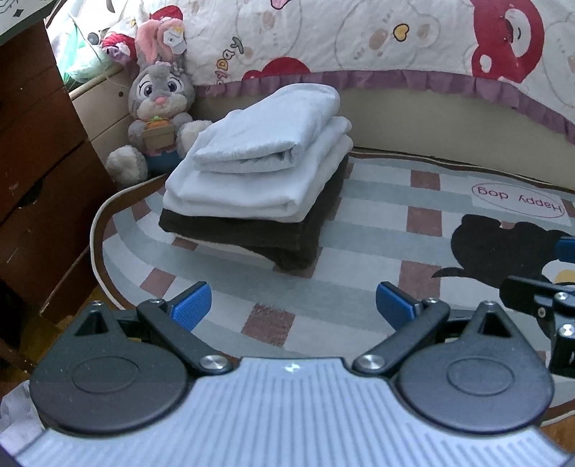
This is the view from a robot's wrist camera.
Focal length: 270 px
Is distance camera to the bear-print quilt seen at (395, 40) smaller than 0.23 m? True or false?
false
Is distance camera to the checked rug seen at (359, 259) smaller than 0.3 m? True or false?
false
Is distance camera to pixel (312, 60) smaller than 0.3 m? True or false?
false
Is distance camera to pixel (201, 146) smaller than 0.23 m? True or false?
false
